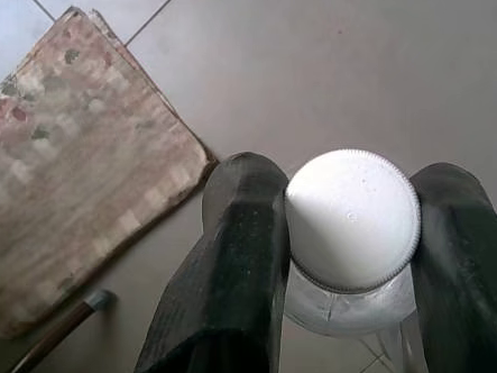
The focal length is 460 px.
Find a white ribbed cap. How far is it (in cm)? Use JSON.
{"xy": [351, 203], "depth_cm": 8.6}
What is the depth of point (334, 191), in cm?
8.7
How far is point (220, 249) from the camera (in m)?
0.07
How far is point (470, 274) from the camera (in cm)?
6.4
